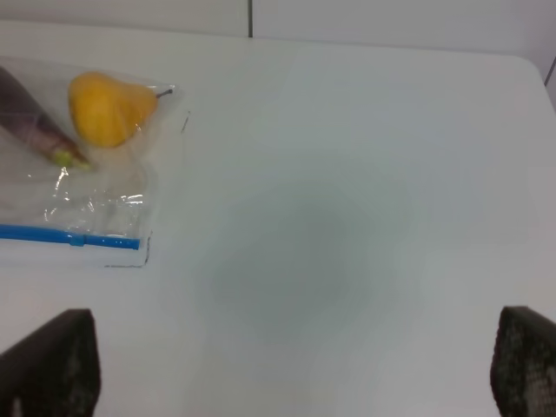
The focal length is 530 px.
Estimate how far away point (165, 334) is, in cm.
41.3
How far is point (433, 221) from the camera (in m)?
0.491
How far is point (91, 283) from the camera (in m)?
0.442
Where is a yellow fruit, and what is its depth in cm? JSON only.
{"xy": [110, 108], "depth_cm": 50.0}
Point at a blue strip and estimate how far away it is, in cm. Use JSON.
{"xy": [9, 232], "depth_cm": 45.7}
